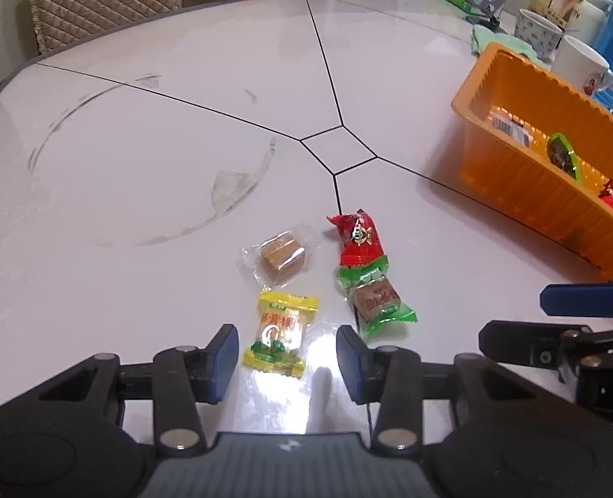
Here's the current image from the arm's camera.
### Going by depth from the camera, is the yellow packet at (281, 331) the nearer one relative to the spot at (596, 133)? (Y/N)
Y

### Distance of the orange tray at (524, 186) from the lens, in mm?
242mm

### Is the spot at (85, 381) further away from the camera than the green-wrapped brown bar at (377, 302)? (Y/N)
N

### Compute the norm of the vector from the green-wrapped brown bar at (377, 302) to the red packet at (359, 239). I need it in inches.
1.6in

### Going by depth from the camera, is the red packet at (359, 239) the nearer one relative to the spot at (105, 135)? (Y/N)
Y

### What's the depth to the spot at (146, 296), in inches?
7.9in

